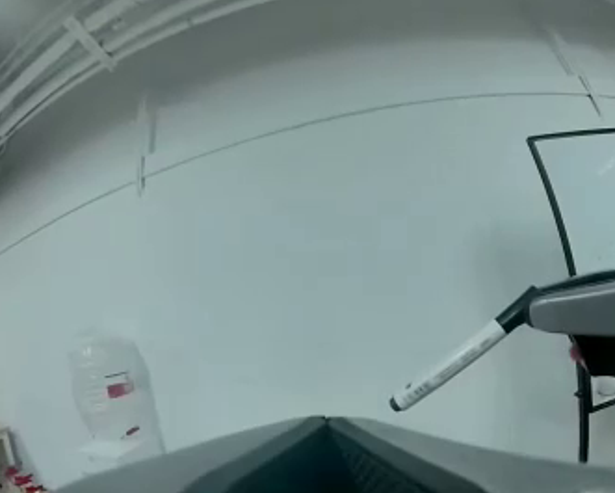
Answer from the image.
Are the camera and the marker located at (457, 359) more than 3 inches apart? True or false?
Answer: True
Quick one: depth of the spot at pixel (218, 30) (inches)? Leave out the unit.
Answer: 60.9
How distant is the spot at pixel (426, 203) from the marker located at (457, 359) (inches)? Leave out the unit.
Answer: 38.6
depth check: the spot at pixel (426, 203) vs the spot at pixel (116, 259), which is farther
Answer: spot at pixel (116, 259)
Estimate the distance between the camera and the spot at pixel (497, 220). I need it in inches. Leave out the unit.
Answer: 38.1
